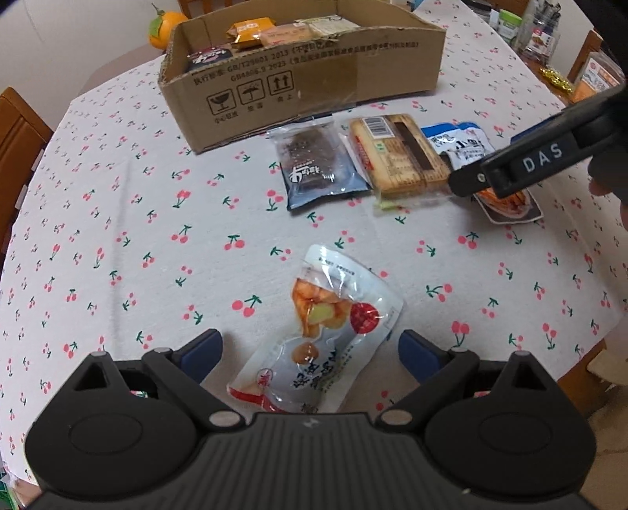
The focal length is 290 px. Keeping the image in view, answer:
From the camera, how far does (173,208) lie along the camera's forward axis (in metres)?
0.201

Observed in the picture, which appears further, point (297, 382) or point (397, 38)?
point (397, 38)

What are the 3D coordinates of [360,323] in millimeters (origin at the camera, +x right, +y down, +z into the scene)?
(25, 31, 147)

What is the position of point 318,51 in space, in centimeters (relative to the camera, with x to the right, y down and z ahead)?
(0.6, -15.9, 17.6)

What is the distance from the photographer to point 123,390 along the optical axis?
0.064m

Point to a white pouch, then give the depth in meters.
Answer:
(326, 330), 0.141 meters

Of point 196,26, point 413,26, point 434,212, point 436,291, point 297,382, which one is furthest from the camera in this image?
point 196,26

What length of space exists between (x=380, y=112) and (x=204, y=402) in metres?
0.258

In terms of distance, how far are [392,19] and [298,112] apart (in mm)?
184

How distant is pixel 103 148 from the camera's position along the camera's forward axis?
0.251 m

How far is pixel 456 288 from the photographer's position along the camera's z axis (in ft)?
0.526

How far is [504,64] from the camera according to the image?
30.2 centimetres

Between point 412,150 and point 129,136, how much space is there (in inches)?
11.22

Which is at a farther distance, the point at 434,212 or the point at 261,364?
the point at 434,212

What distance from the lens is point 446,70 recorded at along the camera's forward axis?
0.276 meters

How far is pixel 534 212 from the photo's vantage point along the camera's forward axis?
180 millimetres

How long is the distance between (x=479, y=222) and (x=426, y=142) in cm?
7.0

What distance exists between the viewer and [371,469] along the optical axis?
0.044 meters
